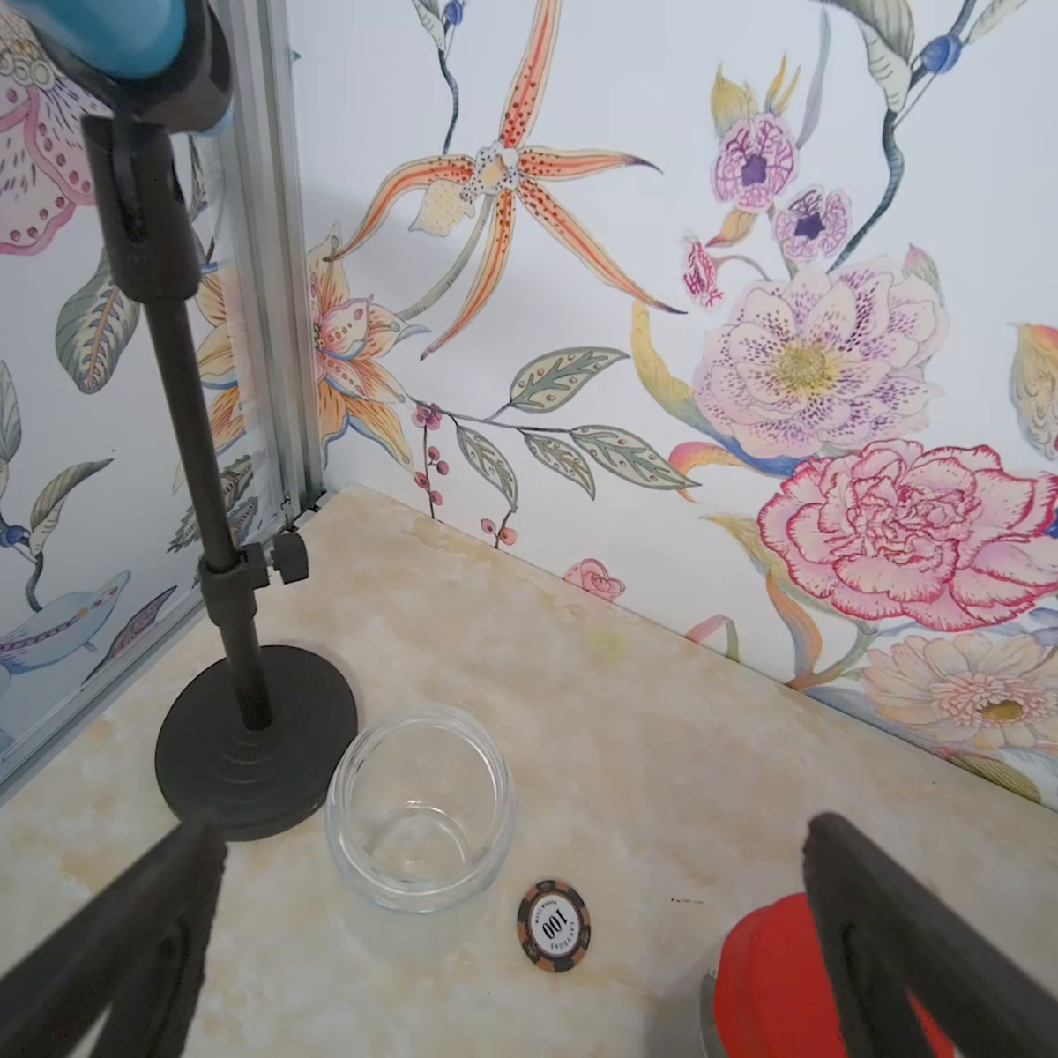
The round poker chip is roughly 4 cm across.
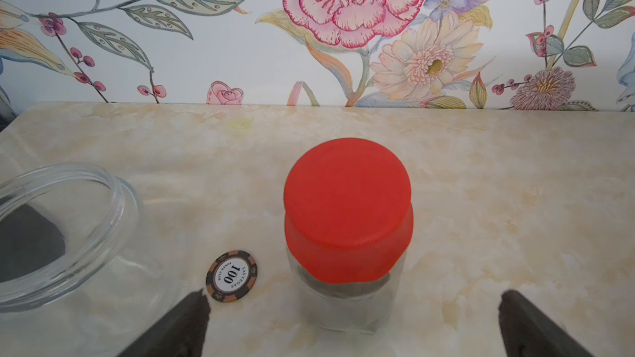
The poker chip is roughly 4 cm across.
